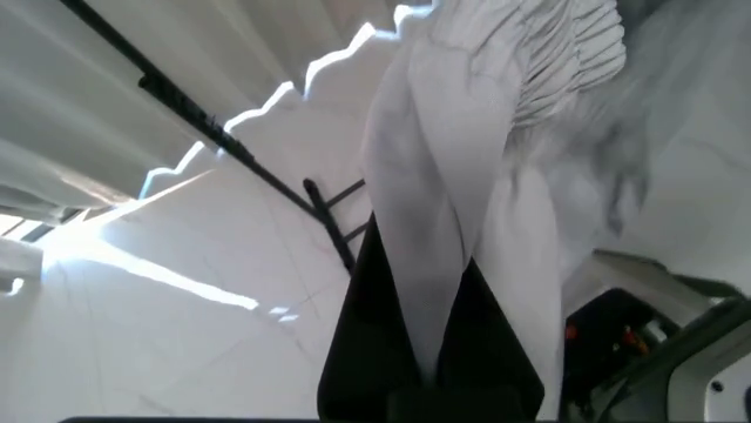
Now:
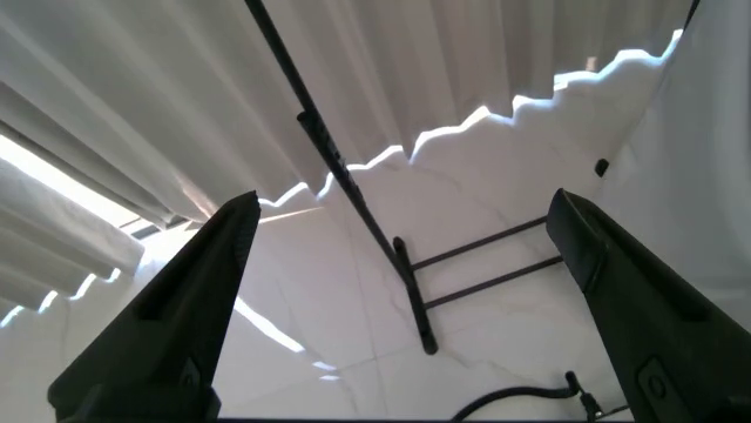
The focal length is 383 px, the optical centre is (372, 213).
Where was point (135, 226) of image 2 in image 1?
[22, 229]
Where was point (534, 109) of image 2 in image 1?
[416, 18]
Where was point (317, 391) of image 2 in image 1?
[262, 342]
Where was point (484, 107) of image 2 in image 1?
[367, 24]
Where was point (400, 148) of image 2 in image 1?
[291, 85]
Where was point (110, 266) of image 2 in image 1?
[7, 278]
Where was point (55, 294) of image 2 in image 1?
out of view
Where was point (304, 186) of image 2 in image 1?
[201, 145]
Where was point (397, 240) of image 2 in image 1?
[307, 182]
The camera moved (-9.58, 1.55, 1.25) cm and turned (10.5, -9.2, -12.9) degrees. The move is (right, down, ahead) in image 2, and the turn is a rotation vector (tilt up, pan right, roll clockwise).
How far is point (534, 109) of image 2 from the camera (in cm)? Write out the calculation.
Same point in image 1: (416, 18)
Lens distortion: small
Corrected for the turn = (416, 18) rotated by (-10.5, 9.2, 12.9) degrees = (508, 114)
Shift in x = 508 - 534 = -26 px
Pixels from centre = 508 - 372 = 136 px
Depth = (focal length × move right - pixels from centre × move ahead) / shift = (383 × (-9.58) - 136 × 1.25) / (-26) = (-3669.14 - 170) / (-26) = -3839.14 / (-26) = 147.7 cm
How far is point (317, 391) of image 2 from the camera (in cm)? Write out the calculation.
Same point in image 1: (262, 342)
Lens distortion: small
Corrected for the turn = (262, 342) rotated by (-10.5, 9.2, 12.9) degrees = (285, 396)
Shift in x = 285 - 317 = -32 px
Pixels from centre = 285 - 372 = -87 px
Depth = (focal length × move right - pixels from centre × move ahead) / shift = (383 × (-9.58) - (-87) × 1.25) / (-32) = (-3669.14 - (-108.75)) / (-32) = -3560.39 / (-32) = 111.3 cm
